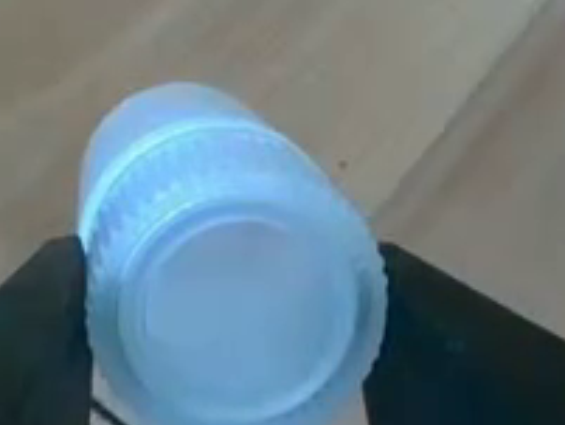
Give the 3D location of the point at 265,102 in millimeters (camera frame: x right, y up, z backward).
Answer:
(-3, 20, -162)

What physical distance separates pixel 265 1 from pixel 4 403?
0.356 ft

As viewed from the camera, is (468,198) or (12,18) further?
(468,198)

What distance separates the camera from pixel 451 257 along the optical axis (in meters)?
0.311

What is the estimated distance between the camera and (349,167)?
0.164 meters

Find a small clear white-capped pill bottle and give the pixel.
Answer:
(226, 268)

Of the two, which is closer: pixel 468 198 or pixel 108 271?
pixel 108 271

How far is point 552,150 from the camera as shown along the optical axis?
1.015ft

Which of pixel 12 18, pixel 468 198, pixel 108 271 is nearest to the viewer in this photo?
pixel 108 271

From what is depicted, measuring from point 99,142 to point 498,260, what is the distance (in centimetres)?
20.1

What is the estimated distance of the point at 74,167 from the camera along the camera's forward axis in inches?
6.40

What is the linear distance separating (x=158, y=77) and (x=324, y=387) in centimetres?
8.3

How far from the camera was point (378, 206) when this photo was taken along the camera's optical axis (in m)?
0.165

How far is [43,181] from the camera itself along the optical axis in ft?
0.534

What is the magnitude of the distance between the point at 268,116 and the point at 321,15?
0.066 ft

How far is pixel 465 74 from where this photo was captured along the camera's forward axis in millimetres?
162

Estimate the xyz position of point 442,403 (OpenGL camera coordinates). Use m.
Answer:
(0.014, -0.017, -0.085)

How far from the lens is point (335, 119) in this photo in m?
0.163
